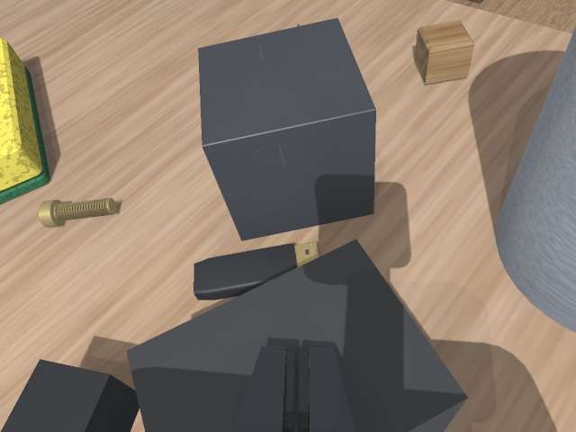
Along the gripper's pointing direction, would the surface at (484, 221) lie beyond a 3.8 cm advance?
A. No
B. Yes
B. Yes
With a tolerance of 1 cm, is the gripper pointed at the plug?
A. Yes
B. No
B. No
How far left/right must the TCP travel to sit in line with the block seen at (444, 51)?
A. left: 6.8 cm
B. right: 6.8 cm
B. right: 6.8 cm
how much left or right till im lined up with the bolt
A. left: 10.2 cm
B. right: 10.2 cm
A. left: 10.2 cm
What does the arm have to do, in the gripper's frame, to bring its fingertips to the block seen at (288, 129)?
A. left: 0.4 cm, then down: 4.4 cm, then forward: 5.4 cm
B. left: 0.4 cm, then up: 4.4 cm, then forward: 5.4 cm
B. left: 0.4 cm, then up: 4.4 cm, then forward: 5.4 cm
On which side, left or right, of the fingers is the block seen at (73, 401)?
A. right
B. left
B. left
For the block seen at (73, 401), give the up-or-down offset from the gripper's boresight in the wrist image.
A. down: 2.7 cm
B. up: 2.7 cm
A. down: 2.7 cm
